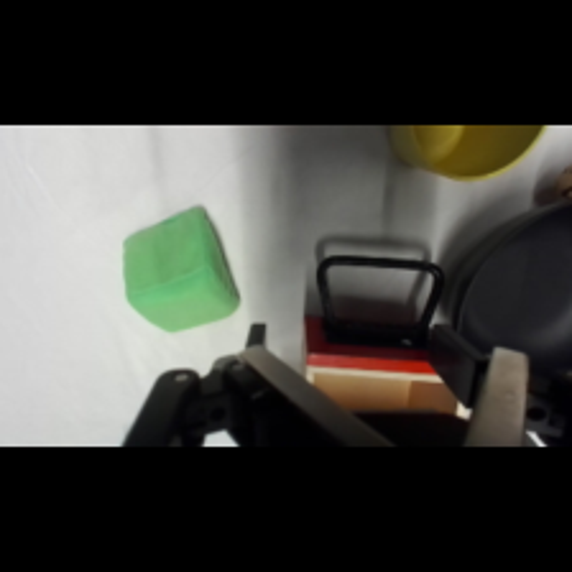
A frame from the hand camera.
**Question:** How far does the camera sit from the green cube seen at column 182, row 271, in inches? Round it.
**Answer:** 10 inches.

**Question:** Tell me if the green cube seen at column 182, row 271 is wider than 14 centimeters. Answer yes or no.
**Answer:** No.

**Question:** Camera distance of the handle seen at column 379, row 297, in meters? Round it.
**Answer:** 0.29 meters.

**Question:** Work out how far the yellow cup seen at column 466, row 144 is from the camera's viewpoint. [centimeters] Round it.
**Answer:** 24 centimeters.

